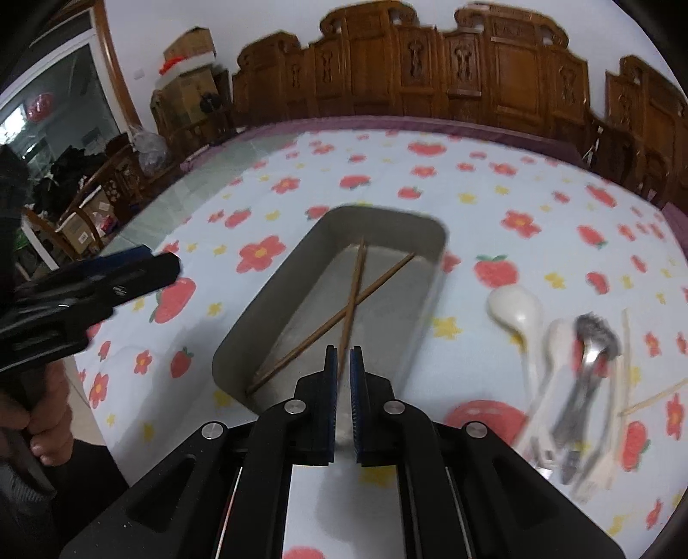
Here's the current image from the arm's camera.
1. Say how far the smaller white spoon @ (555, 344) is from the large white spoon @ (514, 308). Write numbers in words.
five centimetres
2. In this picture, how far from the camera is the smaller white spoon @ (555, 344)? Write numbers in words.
seventeen centimetres
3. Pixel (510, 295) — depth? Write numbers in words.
twenty centimetres
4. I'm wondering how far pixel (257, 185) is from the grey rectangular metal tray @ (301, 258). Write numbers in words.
thirty-two centimetres
